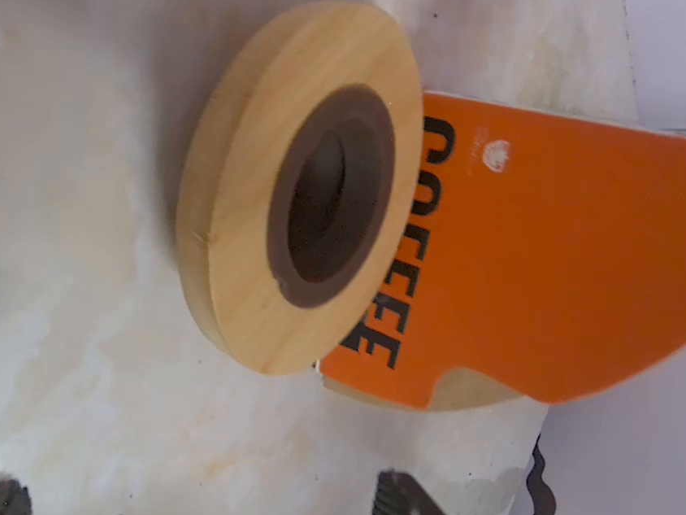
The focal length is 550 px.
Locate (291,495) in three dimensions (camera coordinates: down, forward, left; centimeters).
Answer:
(9.9, 25.9, 2.6)

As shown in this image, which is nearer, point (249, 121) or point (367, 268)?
point (249, 121)

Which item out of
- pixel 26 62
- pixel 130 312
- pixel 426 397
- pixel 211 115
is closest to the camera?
pixel 26 62

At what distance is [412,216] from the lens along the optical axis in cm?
21.4

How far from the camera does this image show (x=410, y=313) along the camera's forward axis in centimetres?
21.8

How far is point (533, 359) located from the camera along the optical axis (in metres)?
0.199

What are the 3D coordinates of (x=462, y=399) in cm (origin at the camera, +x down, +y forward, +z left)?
(4.5, 21.5, -3.8)

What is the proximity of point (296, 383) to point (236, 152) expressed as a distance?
5.20 inches

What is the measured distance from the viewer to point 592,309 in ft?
0.620

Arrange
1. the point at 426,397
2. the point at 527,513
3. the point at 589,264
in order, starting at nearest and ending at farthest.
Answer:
the point at 589,264 → the point at 426,397 → the point at 527,513

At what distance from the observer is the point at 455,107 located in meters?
0.203

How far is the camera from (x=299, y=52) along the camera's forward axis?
0.126m

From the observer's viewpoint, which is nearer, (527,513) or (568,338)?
(568,338)

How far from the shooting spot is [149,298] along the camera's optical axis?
0.146 m

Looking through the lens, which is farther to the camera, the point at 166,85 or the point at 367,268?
the point at 367,268

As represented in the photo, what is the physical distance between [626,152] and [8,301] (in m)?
0.173

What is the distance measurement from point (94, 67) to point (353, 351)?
0.154m

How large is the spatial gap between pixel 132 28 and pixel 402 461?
318 millimetres

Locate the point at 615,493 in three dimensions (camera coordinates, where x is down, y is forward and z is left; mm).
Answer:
(257, 791, -305)

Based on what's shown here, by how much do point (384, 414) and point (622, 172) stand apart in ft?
0.593

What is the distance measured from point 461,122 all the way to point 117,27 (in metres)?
0.128

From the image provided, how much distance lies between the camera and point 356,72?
0.485ft

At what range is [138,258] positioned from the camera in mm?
137
